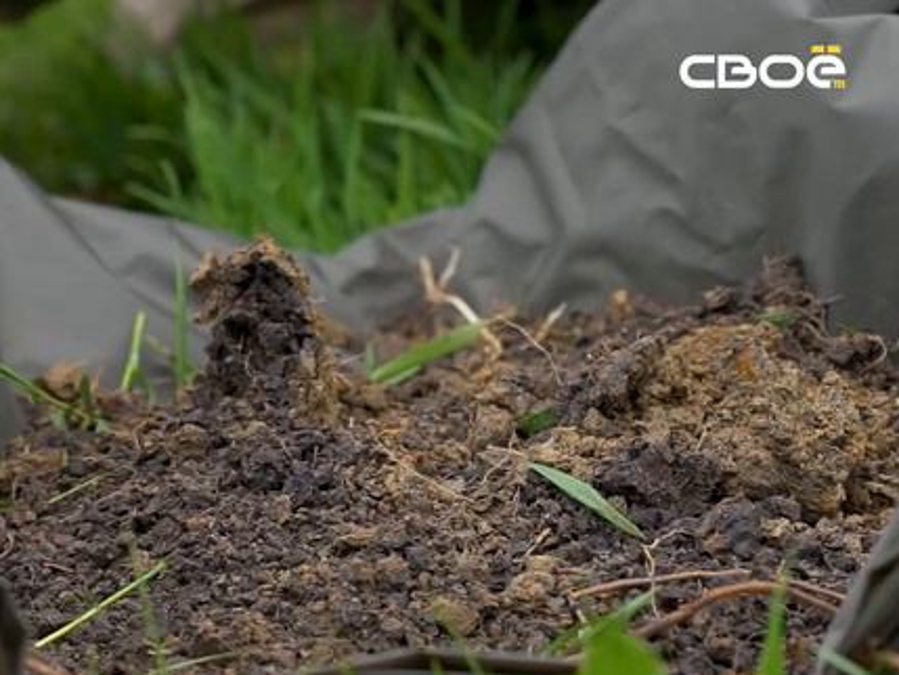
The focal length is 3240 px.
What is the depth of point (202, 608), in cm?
95.3
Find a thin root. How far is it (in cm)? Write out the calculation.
Location: (730, 594)
Edges: (636, 632), (837, 606)
Apparent size = √((837 − 636)² + (632 − 606)²) = 203 px
True size ≈ 5.5 cm
Depth = focal length × true size ÷ apparent size = 3240 × 5.5 ÷ 203 = 87.8 cm
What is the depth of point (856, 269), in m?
1.121
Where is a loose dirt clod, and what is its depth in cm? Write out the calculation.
Location: (262, 336)
Edges: (231, 254), (296, 411)
Apparent size = √((296 − 231)² + (411 − 254)²) = 170 px
True size ≈ 5.6 cm
Depth = focal length × true size ÷ apparent size = 3240 × 5.6 ÷ 170 = 106.7 cm
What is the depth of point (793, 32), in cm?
115.2
